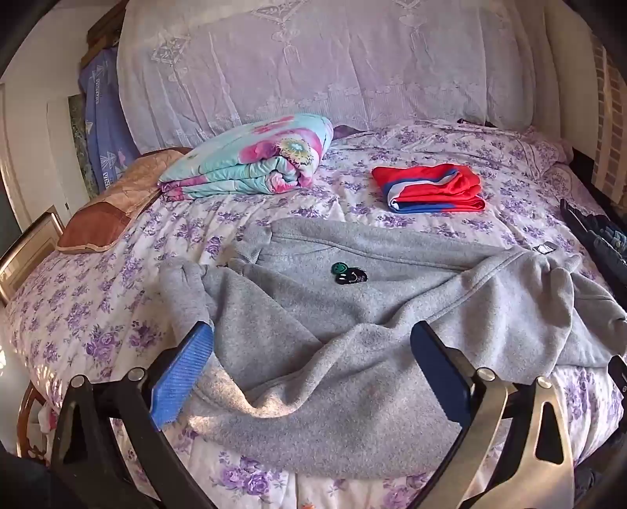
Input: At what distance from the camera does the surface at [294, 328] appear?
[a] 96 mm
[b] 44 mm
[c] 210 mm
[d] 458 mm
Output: [c]
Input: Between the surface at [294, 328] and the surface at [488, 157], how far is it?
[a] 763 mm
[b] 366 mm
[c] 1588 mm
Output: [a]
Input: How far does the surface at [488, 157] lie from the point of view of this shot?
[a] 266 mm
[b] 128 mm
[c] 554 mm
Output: [c]
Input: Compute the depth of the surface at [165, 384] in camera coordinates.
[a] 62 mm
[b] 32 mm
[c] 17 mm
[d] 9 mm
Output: [a]
